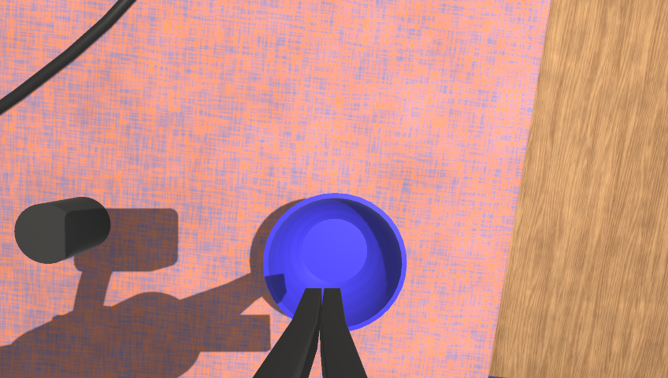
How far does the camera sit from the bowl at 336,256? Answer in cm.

24.2

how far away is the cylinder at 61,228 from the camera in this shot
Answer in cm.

20.9

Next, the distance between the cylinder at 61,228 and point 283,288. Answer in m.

0.137

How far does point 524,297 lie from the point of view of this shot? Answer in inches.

37.7

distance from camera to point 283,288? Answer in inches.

8.8

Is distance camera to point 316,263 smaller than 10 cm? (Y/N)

N

